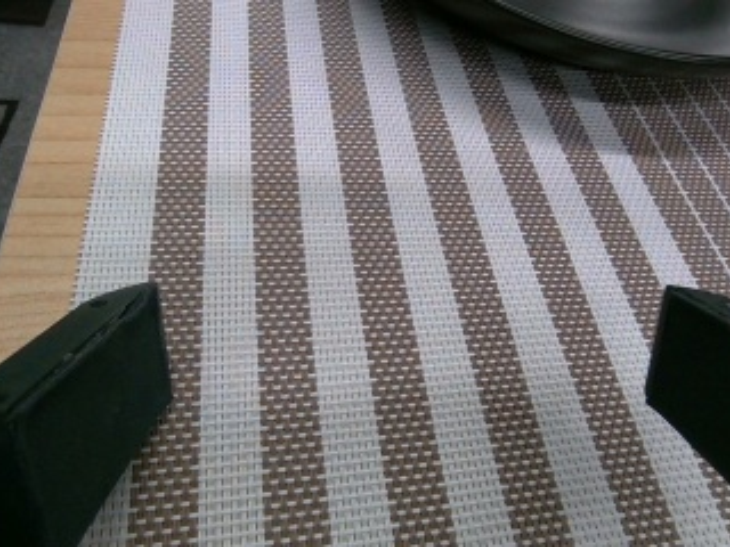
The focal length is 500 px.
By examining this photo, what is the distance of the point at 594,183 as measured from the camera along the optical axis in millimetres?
143

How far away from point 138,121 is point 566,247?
0.383 feet

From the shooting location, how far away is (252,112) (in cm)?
13.6

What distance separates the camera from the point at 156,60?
0.462 ft

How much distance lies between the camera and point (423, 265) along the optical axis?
0.12m

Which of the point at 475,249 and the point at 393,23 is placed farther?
the point at 393,23

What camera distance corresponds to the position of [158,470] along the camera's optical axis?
8.8cm

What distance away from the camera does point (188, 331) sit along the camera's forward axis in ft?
0.34

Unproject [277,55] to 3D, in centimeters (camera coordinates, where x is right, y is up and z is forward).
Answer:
(-2.7, 6.6, 15.0)

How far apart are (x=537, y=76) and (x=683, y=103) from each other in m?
0.05

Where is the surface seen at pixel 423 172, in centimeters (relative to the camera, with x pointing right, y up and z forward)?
(1.6, 2.8, 13.5)

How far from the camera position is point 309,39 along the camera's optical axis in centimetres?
15.6

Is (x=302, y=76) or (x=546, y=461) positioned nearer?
(x=546, y=461)

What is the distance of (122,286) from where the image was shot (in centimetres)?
10.5

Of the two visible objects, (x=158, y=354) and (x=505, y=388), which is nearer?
(x=158, y=354)

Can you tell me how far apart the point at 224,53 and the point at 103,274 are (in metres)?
0.08

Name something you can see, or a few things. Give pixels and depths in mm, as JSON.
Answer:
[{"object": "brown-and-white striped placemat", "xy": [382, 229], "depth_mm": 123}]
